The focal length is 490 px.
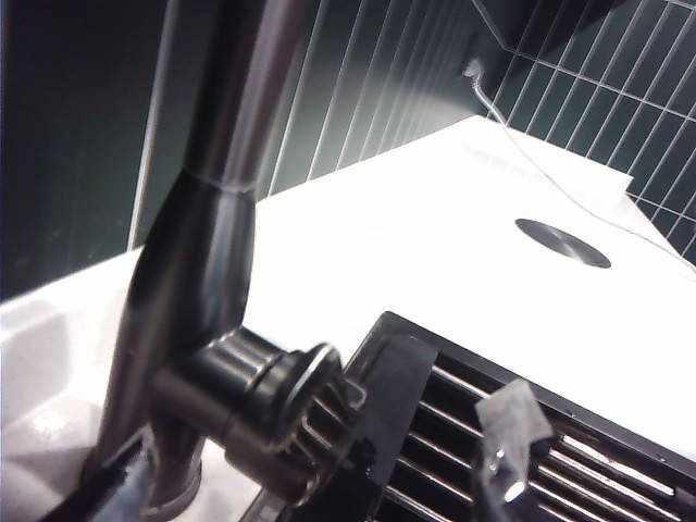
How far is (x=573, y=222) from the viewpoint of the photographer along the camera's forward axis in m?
1.023

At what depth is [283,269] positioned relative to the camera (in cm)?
42.2

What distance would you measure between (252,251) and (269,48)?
6.8 centimetres

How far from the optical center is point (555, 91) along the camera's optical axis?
176.5 centimetres

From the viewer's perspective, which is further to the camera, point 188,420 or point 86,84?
point 86,84

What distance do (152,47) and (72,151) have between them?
56mm

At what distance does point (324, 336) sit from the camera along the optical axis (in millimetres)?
357

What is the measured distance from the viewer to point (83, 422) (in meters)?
0.226

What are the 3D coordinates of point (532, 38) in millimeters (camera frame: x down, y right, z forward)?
(-785, 613, 1740)

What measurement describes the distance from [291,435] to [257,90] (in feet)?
0.333

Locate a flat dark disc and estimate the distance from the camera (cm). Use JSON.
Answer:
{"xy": [562, 241], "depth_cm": 84.3}

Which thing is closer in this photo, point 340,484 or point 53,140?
point 53,140

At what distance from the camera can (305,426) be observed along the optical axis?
0.153m

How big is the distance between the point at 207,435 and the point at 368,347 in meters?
0.199

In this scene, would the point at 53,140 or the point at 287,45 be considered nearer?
the point at 287,45

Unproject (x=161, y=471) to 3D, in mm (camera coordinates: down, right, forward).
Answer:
(79, -74, 188)

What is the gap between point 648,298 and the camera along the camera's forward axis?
0.722 meters

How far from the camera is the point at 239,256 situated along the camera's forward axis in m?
0.163
